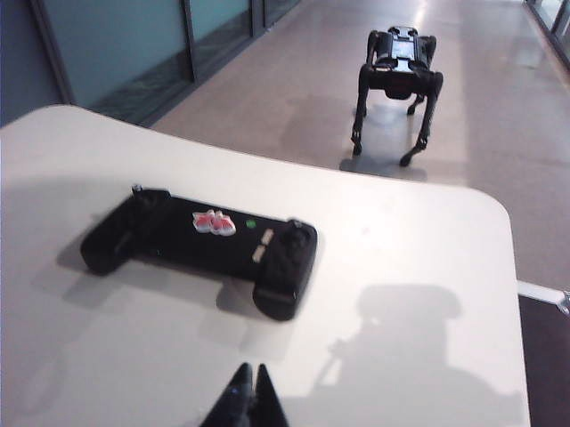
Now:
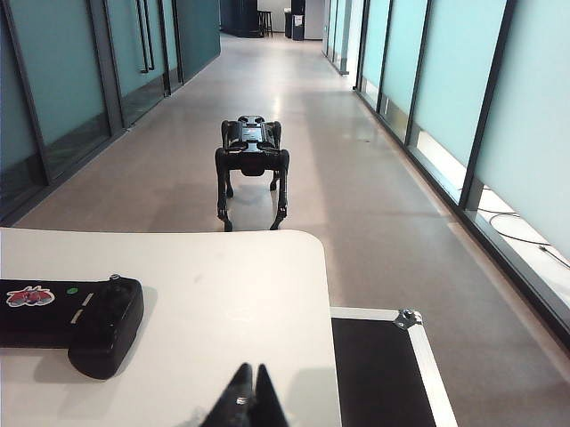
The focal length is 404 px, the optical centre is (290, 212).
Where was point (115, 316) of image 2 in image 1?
[295, 263]
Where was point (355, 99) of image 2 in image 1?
[525, 12]
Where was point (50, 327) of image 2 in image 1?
[233, 260]
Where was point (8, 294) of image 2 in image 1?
[194, 216]
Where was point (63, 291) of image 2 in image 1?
[242, 223]
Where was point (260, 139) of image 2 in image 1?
[412, 56]
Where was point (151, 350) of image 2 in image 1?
[323, 302]
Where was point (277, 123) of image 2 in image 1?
[432, 37]
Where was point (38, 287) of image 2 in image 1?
[220, 214]
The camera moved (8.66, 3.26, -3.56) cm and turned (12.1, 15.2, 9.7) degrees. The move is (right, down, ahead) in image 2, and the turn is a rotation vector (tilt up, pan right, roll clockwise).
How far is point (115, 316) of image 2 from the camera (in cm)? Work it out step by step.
In image 1: (295, 263)
Lens distortion: small
Corrected for the turn = (295, 263) rotated by (-12.1, -15.2, -9.7) degrees = (200, 364)
Parallax in x = 200 - 115 = 85 px
Pixels from centre = 200 - 290 = -90 px
Depth = (focal length * move right - pixels from centre * move ahead) / parallax = (404 * 8.66 - (-90) * (-3.56)) / 85 = (3498.64 - 320.4) / 85 = 3178.24 / 85 = 37.4 cm
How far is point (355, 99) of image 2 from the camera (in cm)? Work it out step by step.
In image 1: (525, 12)
Lens distortion: small
Corrected for the turn = (525, 12) rotated by (-12.1, -15.2, -9.7) degrees = (363, 101)
Parallax in x = 363 - 355 = 8 px, too small to triangulate
Depth ≈ 478.2 cm
